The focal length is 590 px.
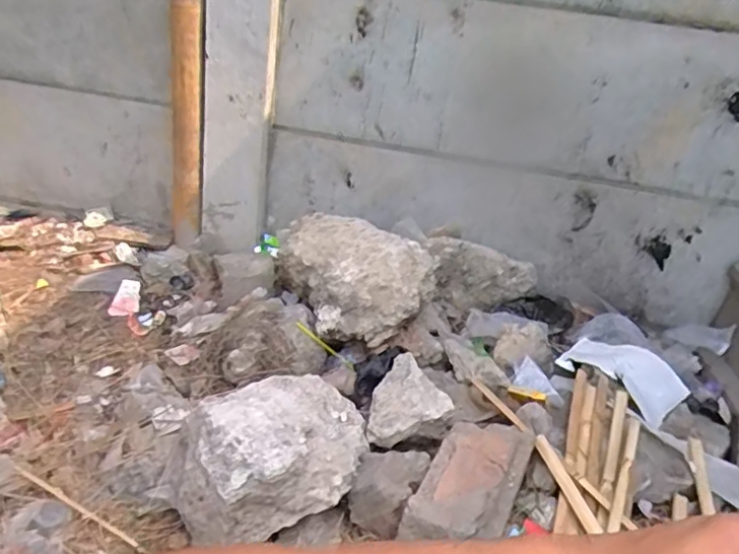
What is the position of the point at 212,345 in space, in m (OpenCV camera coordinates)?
(-0.362, 0.158, 1.350)

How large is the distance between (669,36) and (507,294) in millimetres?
730

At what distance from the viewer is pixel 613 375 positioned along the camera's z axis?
1359 millimetres

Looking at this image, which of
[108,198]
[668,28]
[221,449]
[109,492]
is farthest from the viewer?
[108,198]

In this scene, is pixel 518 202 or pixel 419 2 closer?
pixel 419 2

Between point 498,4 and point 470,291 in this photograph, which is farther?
point 470,291

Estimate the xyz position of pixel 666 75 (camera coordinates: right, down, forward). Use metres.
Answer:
(0.703, -0.477, 1.422)

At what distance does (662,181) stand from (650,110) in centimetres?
18.5

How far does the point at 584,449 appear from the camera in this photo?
46.70 inches

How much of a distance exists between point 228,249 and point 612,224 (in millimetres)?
1071

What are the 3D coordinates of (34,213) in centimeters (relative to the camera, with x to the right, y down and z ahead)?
(-99.6, -18.8, 172.2)

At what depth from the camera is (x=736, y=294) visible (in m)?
1.553

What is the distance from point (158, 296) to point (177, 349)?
0.208m

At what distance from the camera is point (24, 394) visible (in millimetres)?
1165

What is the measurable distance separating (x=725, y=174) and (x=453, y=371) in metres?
0.858

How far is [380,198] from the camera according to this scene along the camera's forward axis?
1676mm

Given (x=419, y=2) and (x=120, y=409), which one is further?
(x=419, y=2)

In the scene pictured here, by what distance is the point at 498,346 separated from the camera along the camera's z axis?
144.3cm

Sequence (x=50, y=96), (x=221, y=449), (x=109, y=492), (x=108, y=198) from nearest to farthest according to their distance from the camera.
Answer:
(x=221, y=449) < (x=109, y=492) < (x=50, y=96) < (x=108, y=198)

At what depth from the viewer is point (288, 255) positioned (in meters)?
1.428

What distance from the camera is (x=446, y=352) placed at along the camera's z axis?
1.409 metres

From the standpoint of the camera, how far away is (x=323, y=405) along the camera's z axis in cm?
111.9

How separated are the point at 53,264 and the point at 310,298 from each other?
711mm
